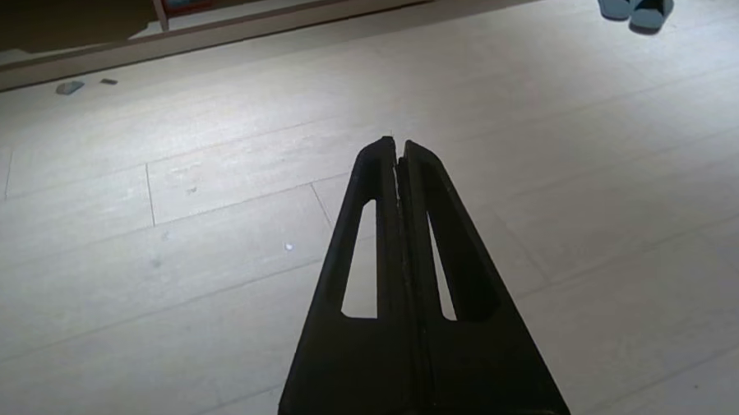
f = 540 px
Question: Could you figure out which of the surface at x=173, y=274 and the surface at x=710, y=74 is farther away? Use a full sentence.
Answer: Comparing the surface at x=173, y=274 with the surface at x=710, y=74, the object at greater depth is the surface at x=710, y=74.

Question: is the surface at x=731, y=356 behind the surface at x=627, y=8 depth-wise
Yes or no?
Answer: no

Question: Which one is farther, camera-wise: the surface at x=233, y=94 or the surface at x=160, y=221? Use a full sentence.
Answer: Between the surface at x=233, y=94 and the surface at x=160, y=221, the greater distance from the camera belongs to the surface at x=233, y=94.

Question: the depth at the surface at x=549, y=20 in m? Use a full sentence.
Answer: The distance between the camera and the surface at x=549, y=20 comes out to 1.56 metres.

